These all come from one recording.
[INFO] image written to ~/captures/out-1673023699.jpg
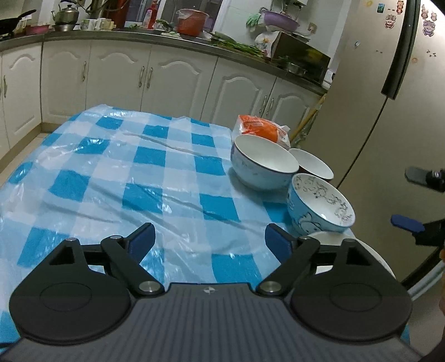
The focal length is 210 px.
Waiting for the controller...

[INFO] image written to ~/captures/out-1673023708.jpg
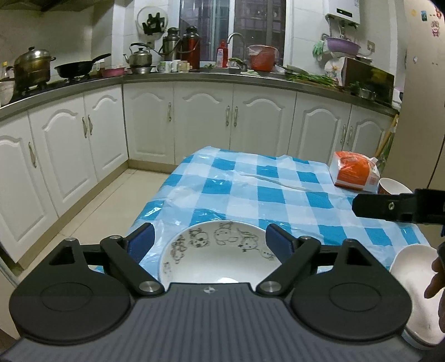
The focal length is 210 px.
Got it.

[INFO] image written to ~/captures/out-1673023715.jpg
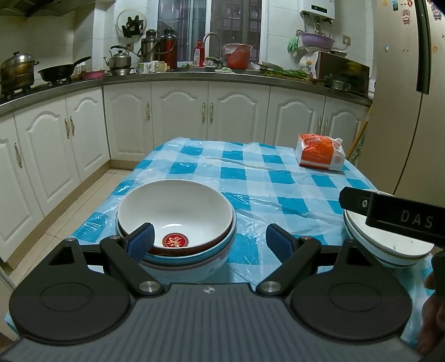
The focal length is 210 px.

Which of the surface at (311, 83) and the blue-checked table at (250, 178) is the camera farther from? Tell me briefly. My answer is the surface at (311, 83).
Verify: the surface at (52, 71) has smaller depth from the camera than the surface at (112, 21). Yep.
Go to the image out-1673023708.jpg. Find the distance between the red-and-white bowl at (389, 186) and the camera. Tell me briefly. 355 mm.
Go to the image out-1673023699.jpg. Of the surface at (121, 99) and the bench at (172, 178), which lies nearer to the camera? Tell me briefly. The bench at (172, 178) is nearer.
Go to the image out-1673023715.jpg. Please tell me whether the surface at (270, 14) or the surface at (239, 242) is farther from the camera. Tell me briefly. The surface at (270, 14) is further.
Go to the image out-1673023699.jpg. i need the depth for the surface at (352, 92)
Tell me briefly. About 702 mm.
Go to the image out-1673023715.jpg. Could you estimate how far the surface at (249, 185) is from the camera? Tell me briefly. 379 mm or so.
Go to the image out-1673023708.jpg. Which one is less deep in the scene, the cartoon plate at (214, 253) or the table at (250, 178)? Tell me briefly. It looks like the cartoon plate is nearer.
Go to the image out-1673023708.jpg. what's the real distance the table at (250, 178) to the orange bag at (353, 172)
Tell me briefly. They're about 244 mm apart.
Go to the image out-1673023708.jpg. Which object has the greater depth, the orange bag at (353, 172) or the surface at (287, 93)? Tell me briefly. Probably the surface at (287, 93).
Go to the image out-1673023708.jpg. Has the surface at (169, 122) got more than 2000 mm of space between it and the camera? Nope.
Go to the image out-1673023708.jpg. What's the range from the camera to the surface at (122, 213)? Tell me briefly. Roughly 1075 mm.
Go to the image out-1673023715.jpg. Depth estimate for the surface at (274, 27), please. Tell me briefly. About 1333 mm.
